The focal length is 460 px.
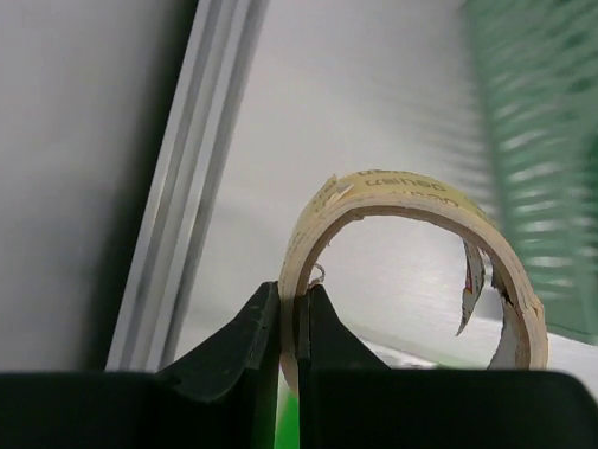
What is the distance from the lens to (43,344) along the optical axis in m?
0.36

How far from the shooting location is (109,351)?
1.300 feet

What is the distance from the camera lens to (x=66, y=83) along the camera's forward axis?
32.7cm

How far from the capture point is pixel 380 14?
0.38 metres

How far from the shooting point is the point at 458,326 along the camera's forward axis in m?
0.35

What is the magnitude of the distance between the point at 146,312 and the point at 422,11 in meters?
0.33

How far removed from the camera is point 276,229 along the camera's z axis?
1.176ft

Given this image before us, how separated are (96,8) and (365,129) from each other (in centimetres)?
21.7

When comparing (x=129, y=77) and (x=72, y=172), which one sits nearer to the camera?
(x=72, y=172)

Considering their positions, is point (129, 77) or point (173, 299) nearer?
point (173, 299)

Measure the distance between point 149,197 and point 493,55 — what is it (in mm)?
292

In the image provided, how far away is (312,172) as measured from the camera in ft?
1.19

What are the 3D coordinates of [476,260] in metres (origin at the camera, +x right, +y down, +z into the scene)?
(0.055, 0.011, 0.140)

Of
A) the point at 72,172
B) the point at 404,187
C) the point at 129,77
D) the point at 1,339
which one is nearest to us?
the point at 404,187

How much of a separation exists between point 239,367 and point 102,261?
1.132ft

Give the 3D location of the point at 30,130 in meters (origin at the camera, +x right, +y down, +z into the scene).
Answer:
(-0.172, -0.060, 0.301)

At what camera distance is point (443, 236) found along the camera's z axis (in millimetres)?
358

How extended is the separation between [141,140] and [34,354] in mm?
190

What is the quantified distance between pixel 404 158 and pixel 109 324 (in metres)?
0.28

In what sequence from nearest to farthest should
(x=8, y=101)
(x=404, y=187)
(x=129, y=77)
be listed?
(x=404, y=187) < (x=8, y=101) < (x=129, y=77)

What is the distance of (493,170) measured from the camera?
36.3cm

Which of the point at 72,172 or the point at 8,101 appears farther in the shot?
the point at 72,172

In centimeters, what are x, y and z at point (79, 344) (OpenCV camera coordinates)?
(-18.3, 10.0, 38.5)
